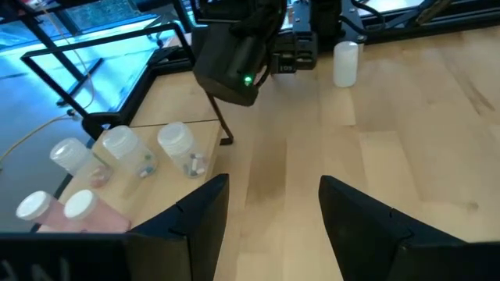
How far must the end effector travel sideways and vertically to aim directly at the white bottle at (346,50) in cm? Right: 11.9 cm, up: 5.7 cm
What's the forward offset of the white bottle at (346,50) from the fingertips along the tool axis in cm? 27.5 cm
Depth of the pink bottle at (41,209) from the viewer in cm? 22.9 cm
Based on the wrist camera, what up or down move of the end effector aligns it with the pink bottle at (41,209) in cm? Down: 8.0 cm
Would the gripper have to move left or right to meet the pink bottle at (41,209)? Left
